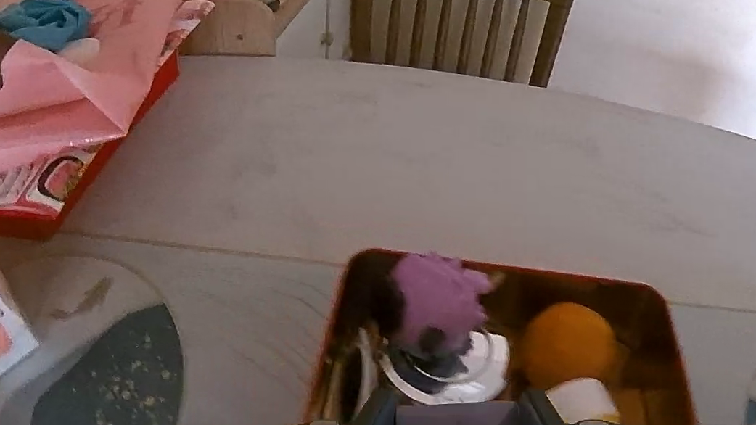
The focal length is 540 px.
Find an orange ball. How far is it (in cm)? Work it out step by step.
Position in the image: (570, 341)
Opposite edges: (520, 352), (613, 336)
Size in the image = √((613 − 520)² + (352 − 336)²) = 94 px
True size ≈ 5.0 cm
Distance from the camera = focal length × true size ÷ size in the image = 540 × 5.0 ÷ 94 = 28.7 cm
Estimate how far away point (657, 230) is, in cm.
44.3
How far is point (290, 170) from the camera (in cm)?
43.4
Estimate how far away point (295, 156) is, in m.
0.45
